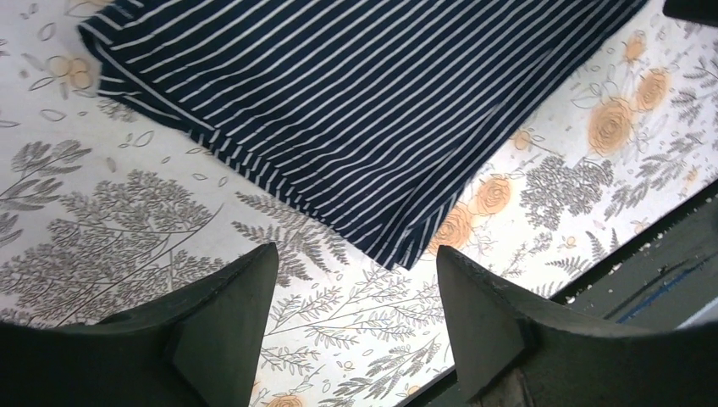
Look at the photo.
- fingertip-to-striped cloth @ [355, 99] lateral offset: left by 0.1 cm
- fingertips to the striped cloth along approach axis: 9.2 cm
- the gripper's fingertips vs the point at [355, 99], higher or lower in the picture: lower
